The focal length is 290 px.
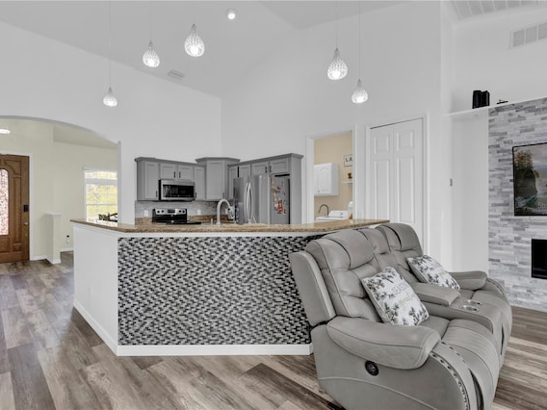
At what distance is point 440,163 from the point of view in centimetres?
367

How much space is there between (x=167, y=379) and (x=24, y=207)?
6.32m

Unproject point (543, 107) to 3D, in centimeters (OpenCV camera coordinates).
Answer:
(304, -110, 342)

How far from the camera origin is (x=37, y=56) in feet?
13.0

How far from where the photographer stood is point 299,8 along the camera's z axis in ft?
14.4

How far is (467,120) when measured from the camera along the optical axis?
4.01m

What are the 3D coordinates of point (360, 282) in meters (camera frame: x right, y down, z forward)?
(0.56, 0.50, 1.92)

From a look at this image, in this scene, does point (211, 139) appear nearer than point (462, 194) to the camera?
No

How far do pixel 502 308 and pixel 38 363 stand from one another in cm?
351

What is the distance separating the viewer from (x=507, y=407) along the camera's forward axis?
5.89ft

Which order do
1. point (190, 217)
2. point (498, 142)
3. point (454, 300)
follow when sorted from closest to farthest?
1. point (454, 300)
2. point (498, 142)
3. point (190, 217)

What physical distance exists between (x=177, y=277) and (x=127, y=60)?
4201mm

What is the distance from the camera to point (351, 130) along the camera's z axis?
14.3 feet

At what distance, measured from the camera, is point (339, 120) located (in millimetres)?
4462

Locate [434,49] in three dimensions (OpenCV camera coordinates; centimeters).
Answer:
(194, -188, 361)

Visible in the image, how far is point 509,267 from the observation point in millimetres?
3700

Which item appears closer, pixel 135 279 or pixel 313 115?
pixel 135 279

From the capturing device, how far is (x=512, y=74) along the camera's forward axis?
3.67 m

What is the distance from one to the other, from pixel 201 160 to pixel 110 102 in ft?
8.36

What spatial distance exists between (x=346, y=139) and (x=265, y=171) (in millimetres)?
2241

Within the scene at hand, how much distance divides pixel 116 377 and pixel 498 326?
2.58m

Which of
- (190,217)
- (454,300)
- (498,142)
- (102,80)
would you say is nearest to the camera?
(454,300)
